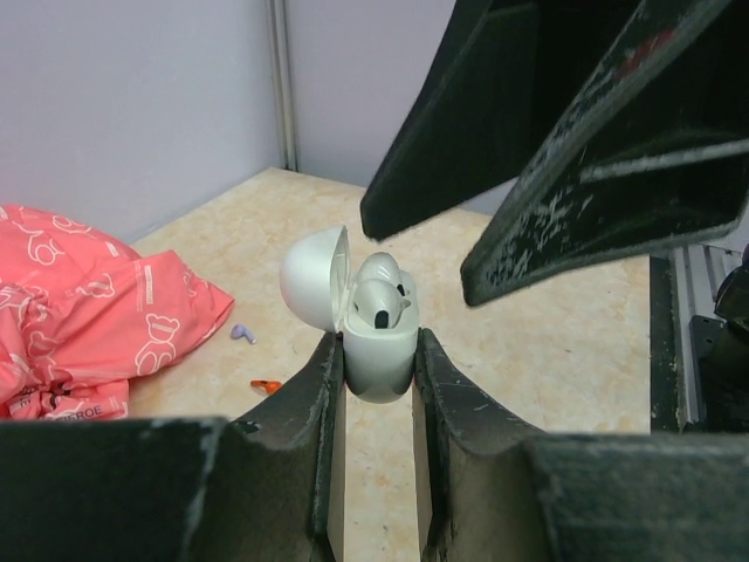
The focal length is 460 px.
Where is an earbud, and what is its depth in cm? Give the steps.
Pixel: (378, 301)
Edge pixels: (354, 303), (402, 303)
Size in pixels = 402 - 354 = 48 px
Actual size ≈ 1.3 cm
Distance = focal length × actual size / size in pixels = 460 × 1.3 / 48 = 12.5 cm
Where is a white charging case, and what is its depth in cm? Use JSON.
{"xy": [318, 283], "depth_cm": 11.5}
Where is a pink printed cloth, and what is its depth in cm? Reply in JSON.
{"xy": [97, 315], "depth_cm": 43.9}
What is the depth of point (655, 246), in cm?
11.5
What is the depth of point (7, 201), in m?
0.53
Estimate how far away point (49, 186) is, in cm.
56.2
